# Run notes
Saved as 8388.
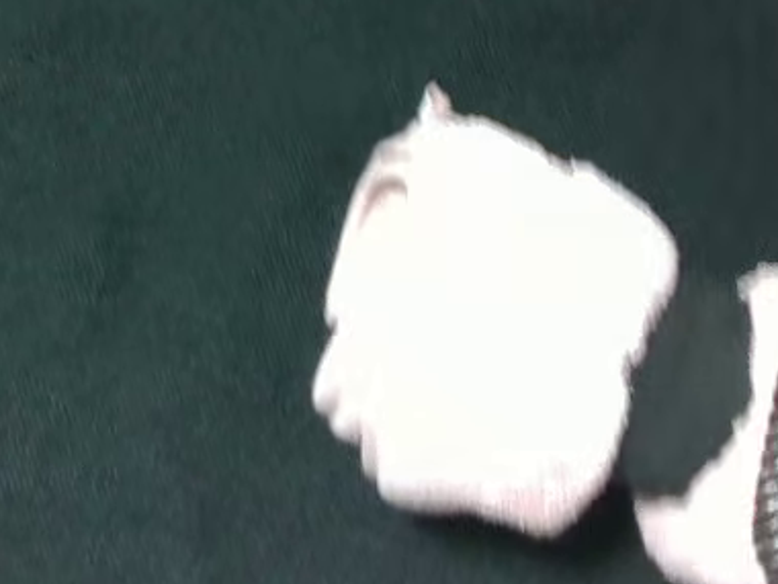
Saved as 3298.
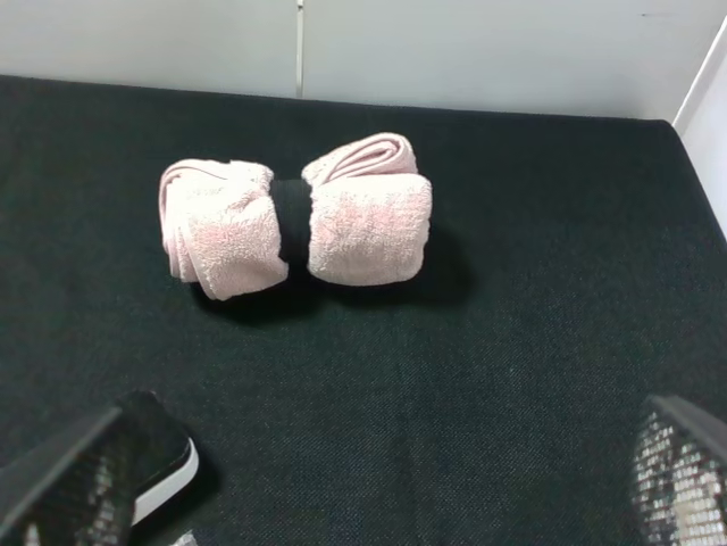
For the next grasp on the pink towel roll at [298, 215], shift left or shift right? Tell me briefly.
Left, judging by the image.
